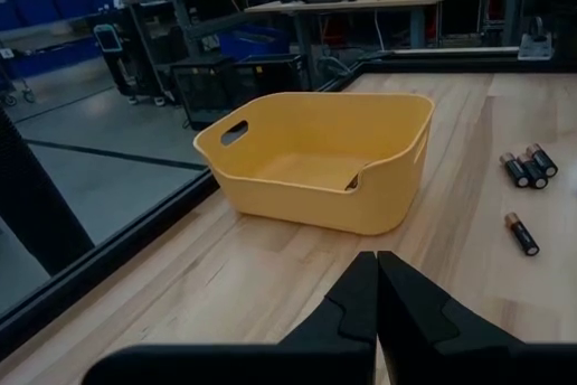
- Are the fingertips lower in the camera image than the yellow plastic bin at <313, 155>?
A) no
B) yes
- B
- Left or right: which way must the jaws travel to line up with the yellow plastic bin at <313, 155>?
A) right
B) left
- B
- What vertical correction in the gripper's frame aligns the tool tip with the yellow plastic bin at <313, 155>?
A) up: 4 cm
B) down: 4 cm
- B
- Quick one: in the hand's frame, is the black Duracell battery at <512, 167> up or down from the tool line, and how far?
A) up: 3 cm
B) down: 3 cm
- B
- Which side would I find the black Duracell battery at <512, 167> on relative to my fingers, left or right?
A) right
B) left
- A
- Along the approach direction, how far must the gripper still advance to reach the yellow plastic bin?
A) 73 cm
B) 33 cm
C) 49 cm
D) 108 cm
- B
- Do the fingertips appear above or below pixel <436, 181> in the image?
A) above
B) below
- B
